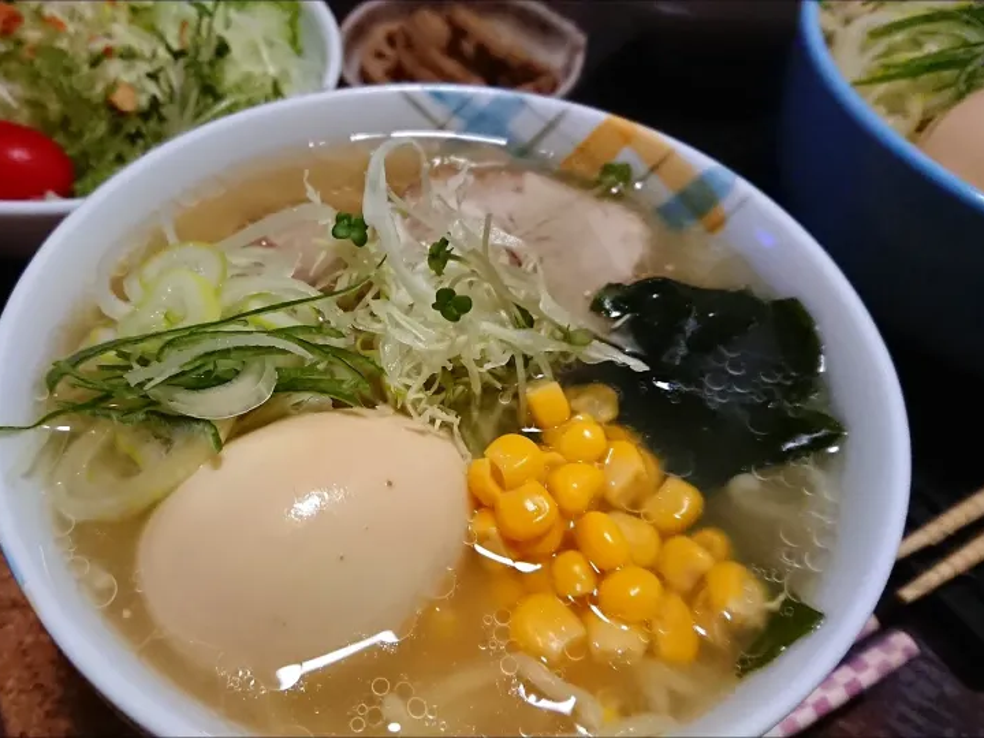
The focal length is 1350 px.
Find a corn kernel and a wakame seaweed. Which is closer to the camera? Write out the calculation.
Corn kernel: pixel (544, 626), depth ≈ 19.5 cm
Wakame seaweed: pixel (716, 379), depth ≈ 22.4 cm
Depths: 19.5 < 22.4
Closer to the camera: corn kernel
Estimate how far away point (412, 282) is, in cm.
21.4
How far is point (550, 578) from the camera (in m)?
0.20
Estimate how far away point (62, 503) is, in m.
0.20
